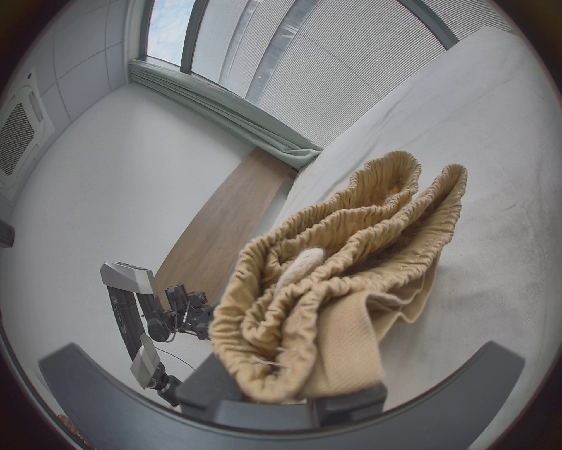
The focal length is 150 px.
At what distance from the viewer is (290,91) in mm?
948

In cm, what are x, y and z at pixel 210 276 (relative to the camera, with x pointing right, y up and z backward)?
(-42.8, -31.2, -85.7)

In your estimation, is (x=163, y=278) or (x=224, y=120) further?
(x=224, y=120)

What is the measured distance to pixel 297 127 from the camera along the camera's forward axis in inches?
45.29

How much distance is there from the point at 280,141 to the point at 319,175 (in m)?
0.583

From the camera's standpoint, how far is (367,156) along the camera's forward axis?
47.0cm

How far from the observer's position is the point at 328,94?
0.847m

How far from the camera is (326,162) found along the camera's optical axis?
863 millimetres

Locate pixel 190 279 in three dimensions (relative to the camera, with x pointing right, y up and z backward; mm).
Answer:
(-541, -322, -807)

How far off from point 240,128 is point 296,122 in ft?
1.580

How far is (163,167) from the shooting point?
937 mm

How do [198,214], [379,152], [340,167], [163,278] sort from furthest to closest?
[198,214]
[163,278]
[340,167]
[379,152]

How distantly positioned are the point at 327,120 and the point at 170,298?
4.476 feet

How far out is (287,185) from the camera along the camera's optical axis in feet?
4.391

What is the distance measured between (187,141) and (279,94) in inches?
33.92

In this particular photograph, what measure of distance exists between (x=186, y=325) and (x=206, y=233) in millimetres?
716

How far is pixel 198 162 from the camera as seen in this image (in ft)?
3.515

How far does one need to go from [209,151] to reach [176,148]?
0.276 m

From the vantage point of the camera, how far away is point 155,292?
0.307m

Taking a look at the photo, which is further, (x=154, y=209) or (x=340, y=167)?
(x=154, y=209)

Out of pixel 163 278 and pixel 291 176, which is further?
pixel 291 176

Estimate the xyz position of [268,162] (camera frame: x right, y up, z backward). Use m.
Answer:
(-0.107, 0.575, -1.319)

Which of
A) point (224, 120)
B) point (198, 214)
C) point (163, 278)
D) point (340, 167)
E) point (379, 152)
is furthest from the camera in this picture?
point (224, 120)
